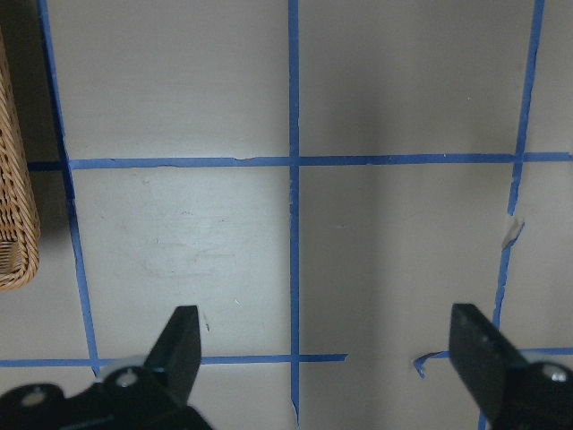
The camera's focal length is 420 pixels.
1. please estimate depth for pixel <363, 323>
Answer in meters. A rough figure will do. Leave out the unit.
0.49
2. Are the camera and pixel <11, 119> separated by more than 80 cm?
no
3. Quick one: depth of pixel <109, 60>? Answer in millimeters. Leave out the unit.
412
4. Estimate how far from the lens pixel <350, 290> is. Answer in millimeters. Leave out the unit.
480
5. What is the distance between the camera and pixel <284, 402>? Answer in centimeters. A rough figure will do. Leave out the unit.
52
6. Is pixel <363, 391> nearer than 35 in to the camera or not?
yes
